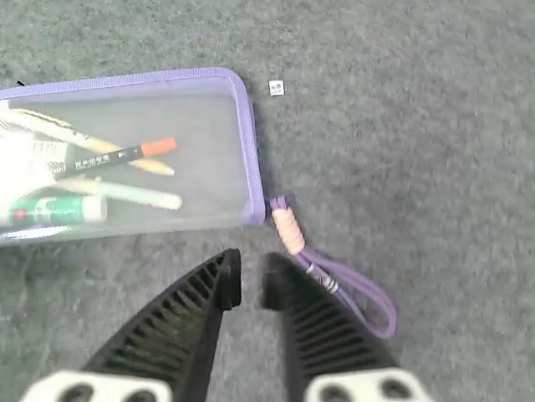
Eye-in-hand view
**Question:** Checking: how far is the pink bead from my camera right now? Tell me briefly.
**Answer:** Along the camera's viewing axis, the pink bead is 29.4 cm out.

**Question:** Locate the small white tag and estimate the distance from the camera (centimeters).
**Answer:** (276, 88), 33.0 cm

